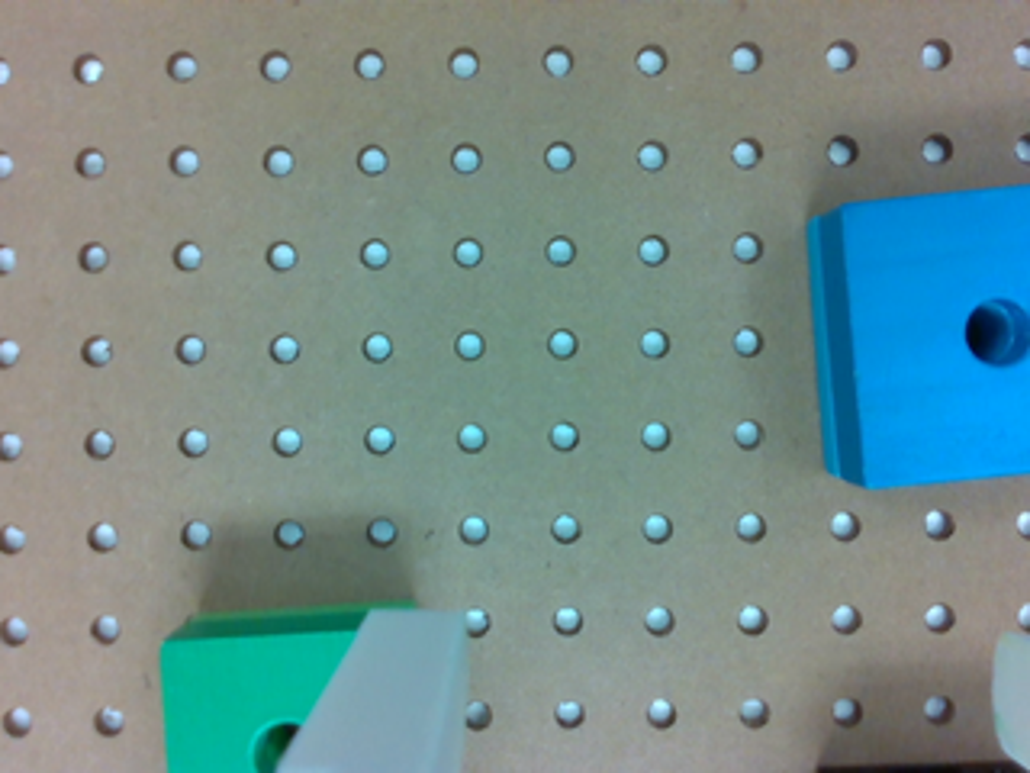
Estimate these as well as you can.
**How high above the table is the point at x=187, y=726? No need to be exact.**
It's 29 mm up.

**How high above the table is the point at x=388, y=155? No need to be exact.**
It's 0 mm up.

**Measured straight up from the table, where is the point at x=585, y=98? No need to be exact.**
Its height is 0 mm.

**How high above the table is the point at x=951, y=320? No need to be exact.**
Its height is 30 mm.

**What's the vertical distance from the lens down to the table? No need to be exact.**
It's 268 mm up.

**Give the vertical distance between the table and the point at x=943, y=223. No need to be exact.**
It's 30 mm up.

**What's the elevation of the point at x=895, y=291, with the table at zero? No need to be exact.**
Its height is 29 mm.

